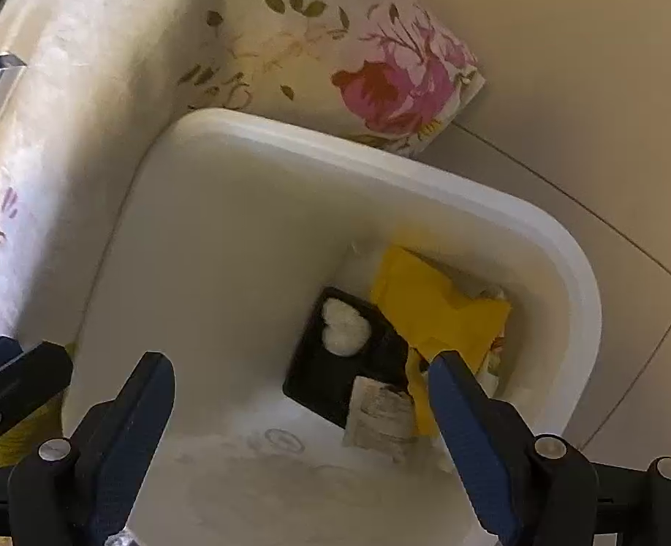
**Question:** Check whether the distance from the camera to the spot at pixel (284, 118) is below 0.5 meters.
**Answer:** yes

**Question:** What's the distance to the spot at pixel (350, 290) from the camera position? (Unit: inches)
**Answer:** 16.4 inches

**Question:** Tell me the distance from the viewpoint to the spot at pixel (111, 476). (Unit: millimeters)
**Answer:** 71 millimeters

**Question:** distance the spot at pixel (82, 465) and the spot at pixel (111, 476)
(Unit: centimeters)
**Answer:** 0.6 centimeters

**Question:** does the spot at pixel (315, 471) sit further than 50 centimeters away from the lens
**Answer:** no

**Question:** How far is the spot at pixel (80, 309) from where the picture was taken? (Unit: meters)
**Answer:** 0.201 meters

